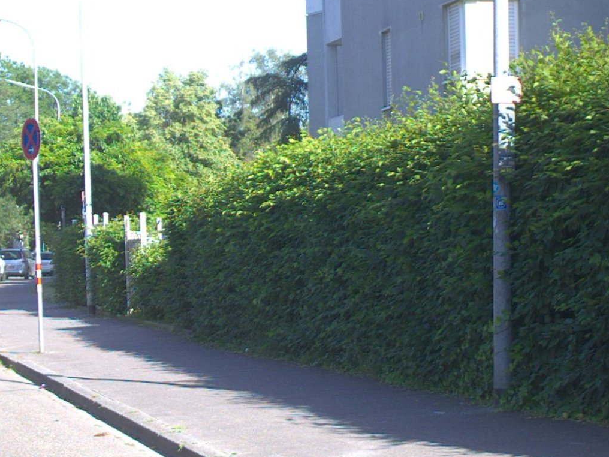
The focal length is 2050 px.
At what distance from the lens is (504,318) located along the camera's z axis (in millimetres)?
16710

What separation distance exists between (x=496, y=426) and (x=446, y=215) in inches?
141

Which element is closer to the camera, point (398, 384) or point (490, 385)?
point (490, 385)

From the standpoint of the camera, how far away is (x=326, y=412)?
16.6 meters

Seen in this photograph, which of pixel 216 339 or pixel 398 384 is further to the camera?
pixel 216 339

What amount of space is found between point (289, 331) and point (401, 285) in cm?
514

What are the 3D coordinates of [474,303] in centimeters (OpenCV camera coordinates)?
(144, 63, 1754)

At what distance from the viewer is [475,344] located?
1752 centimetres

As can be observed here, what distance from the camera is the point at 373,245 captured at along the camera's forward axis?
68.2 feet

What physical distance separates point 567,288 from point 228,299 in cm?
1339

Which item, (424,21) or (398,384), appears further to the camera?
(424,21)

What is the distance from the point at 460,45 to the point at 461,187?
16980 mm

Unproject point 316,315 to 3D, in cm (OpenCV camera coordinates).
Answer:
(13, 100, 2380)

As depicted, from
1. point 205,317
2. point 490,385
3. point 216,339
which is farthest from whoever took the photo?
point 205,317

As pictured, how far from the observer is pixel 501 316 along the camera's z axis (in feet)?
54.7

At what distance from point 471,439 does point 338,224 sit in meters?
8.28

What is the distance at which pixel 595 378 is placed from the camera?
48.4ft

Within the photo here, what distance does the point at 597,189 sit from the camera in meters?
14.6

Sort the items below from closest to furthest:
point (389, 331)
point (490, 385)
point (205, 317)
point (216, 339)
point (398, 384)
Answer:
point (490, 385) < point (398, 384) < point (389, 331) < point (216, 339) < point (205, 317)

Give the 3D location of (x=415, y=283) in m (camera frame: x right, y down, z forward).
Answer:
(1.04, 0.51, 19.41)

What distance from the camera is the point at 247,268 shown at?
2636 cm

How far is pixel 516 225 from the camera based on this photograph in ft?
52.6

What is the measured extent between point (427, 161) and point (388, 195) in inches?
28.9
